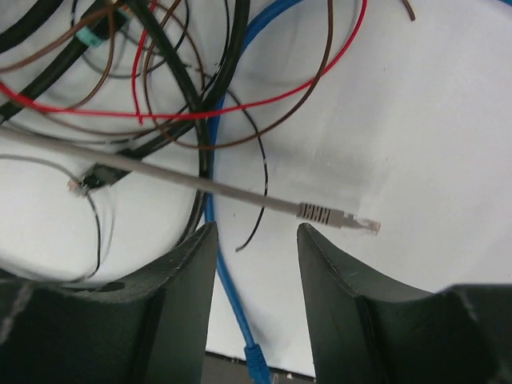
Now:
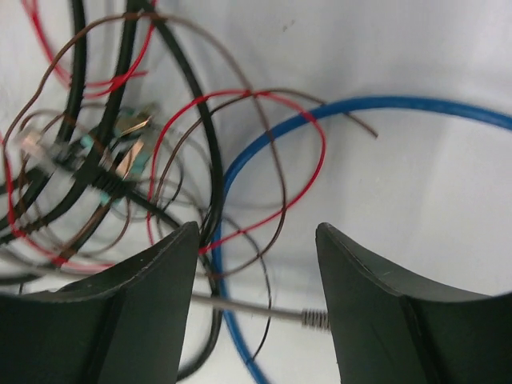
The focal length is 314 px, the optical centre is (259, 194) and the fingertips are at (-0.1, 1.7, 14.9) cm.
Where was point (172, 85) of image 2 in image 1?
out of view
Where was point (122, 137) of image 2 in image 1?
out of view
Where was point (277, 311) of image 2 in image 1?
[272, 200]
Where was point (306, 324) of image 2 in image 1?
[303, 216]
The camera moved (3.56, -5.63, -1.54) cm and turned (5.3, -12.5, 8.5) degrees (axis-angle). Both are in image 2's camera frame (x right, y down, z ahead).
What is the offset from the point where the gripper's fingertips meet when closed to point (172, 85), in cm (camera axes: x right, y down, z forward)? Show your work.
Match in image 1: out of view, so can't triangulate
Estimated depth ≈ 16.3 cm
Right of the camera = (x - centre x) · depth / focal length = (172 - 259) · 16.3 / 314 = -4.5 cm
Down from the camera = (y - centre y) · depth / focal length = (85 - 194) · 16.3 / 314 = -5.7 cm
Offset = (right, down, depth) - fingertips = (-4.5, -5.7, 16.3) - (-0.1, 1.7, 14.9) = (-4.4, -7.4, 1.4) cm
Is that point where the fingertips would close? no
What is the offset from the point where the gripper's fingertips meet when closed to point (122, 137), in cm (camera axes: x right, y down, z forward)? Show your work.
Match in image 1: out of view, so can't triangulate
Estimated depth ≈ 16.7 cm
Right of the camera = (x - centre x) · depth / focal length = (122 - 259) · 16.7 / 314 = -7.3 cm
Down from the camera = (y - centre y) · depth / focal length = (137 - 194) · 16.7 / 314 = -3.0 cm
Offset = (right, down, depth) - fingertips = (-7.3, -3.0, 16.7) - (-0.1, 1.7, 14.9) = (-7.2, -4.7, 1.8) cm
Is that point where the fingertips would close? no
